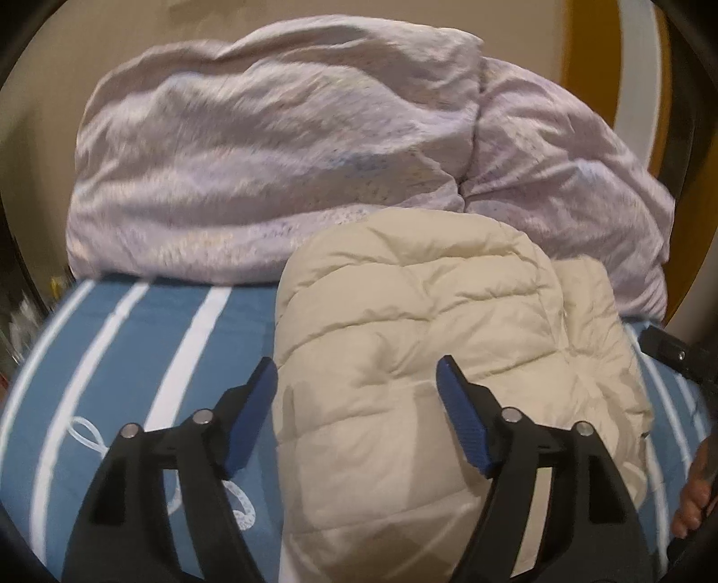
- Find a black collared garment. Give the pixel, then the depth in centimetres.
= Not in view
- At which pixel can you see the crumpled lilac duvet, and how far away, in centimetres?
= <287, 148>, 25.7 centimetres
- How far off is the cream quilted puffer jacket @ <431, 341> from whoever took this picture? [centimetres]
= 13.9
